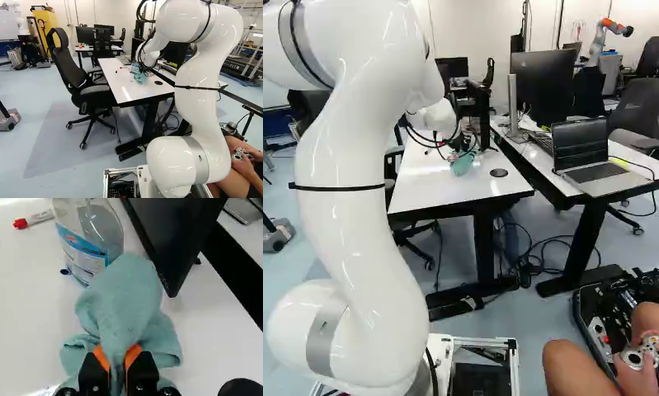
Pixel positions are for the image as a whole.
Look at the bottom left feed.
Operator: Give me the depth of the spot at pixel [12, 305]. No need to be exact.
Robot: 0.30 meters
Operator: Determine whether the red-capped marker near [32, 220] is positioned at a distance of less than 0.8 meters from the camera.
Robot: Yes
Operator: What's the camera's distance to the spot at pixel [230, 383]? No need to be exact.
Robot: 0.26 meters
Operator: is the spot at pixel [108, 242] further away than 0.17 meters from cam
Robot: Yes
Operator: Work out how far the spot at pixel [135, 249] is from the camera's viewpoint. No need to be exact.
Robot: 0.40 meters
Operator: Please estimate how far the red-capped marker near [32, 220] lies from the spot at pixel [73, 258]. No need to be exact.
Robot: 0.22 meters
